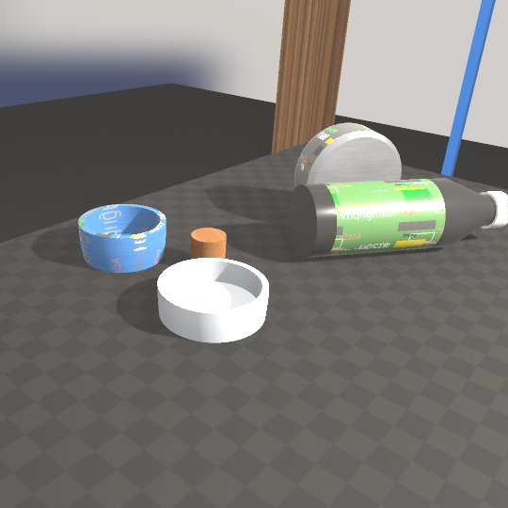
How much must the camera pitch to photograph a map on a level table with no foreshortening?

64 deg

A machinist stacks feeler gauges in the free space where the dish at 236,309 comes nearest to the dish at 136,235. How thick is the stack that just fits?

0.04 m

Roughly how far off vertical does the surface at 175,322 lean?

3 deg

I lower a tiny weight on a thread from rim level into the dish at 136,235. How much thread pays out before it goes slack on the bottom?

0.02 m

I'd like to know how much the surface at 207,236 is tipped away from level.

0 deg

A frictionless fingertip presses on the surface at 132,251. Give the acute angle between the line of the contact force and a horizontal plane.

3 deg

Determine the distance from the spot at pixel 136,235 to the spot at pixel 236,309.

0.10 m

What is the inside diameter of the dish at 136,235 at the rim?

0.06 m

